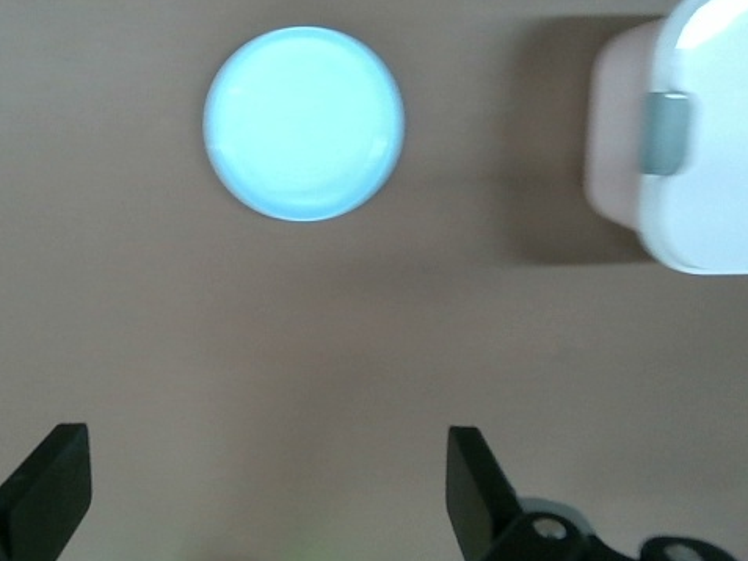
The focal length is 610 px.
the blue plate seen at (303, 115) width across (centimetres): 19
